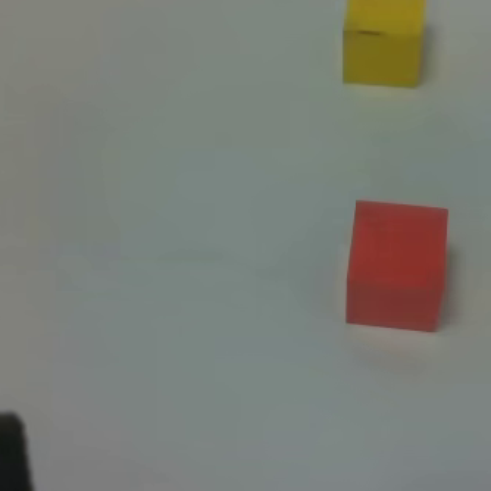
Input: Along the direction of approach, how far does the yellow cube at (x=385, y=19) lie ahead of the tips? Tell me briefly.
Output: About 35.7 centimetres, forward only.
Input: fingertips to the red block at (x=399, y=240) under 15 centimetres?
Output: no
Input: How far left or right should I steer the arm to line up with the yellow cube at (x=385, y=19)? Tell me briefly.
Output: Probably 4.6 centimetres to the right.
